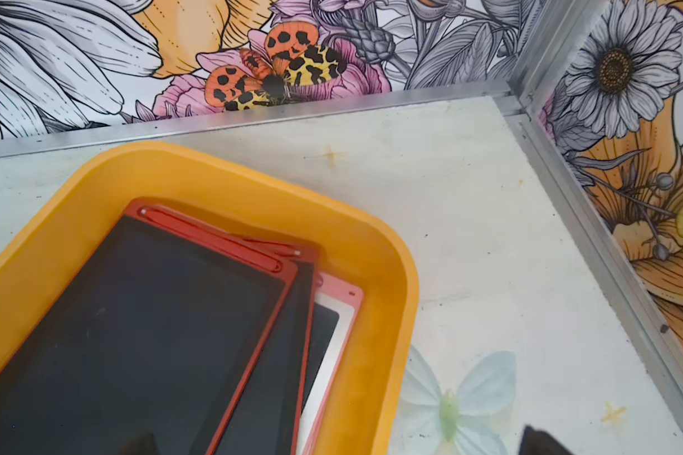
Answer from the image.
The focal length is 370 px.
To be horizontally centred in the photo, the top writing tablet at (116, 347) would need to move right.
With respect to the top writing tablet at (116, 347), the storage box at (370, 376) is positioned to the right in the frame.
